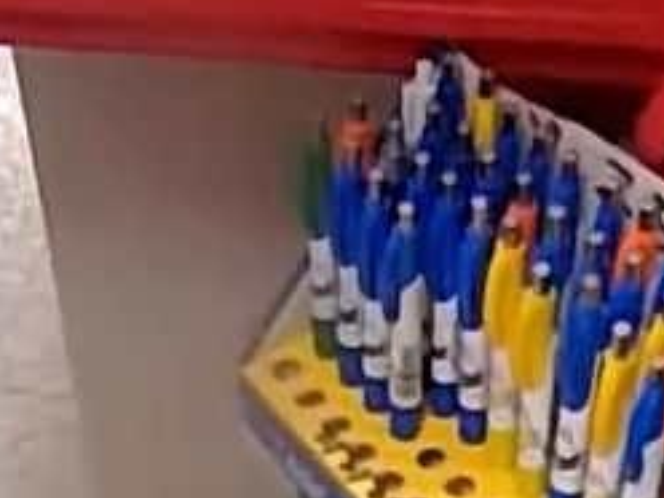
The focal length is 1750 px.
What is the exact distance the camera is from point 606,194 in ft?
1.820

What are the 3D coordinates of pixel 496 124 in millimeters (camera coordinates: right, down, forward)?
(54, -41, 576)

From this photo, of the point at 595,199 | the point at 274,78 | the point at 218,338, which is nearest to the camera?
the point at 595,199

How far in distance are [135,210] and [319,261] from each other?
0.332 metres

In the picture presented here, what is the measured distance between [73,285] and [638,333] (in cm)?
45.7

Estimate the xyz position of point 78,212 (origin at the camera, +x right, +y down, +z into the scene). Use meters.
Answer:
(-0.131, -0.019, 0.900)

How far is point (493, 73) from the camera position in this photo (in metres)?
0.592

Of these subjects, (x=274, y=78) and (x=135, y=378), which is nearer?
(x=274, y=78)

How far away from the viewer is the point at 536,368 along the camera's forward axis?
0.542 metres

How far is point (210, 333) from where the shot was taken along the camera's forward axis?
964 millimetres

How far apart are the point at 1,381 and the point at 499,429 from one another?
870 mm

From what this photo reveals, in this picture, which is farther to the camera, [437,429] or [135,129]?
[135,129]

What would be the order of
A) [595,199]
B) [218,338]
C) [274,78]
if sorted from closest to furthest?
[595,199]
[274,78]
[218,338]

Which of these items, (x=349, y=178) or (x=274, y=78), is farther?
(x=274, y=78)

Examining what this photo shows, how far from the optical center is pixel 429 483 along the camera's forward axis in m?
0.594

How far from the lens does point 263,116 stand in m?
0.887

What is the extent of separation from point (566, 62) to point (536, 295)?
0.321 feet

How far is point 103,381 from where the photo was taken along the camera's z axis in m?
0.996

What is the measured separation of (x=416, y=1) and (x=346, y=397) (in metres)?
0.145

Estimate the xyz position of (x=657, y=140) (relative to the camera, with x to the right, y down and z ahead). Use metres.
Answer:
(0.106, -0.035, 0.578)

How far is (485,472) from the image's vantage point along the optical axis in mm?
594

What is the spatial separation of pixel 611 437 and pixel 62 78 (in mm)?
424

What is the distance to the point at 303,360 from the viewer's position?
639 millimetres
